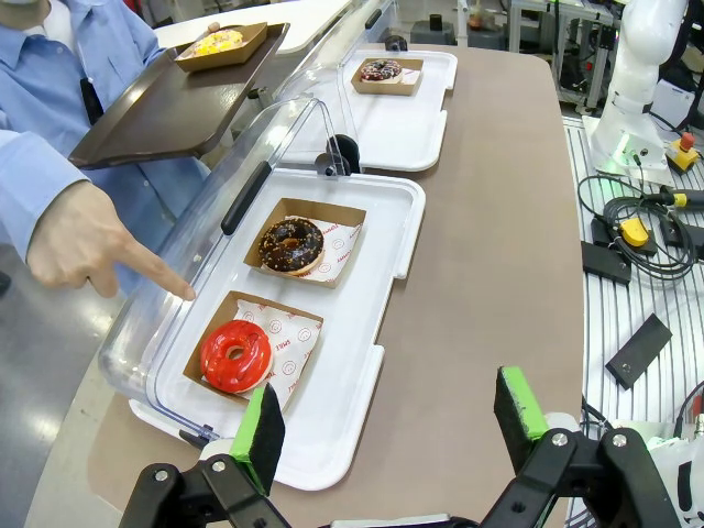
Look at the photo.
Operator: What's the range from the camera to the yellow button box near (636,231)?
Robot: 0.643 m
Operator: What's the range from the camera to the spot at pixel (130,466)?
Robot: 0.418 m
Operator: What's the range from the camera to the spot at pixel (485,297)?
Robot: 0.497 m
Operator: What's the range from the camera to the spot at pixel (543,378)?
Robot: 0.423 m
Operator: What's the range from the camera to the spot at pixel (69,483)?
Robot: 1.156 m
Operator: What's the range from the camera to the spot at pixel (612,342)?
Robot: 0.570 m
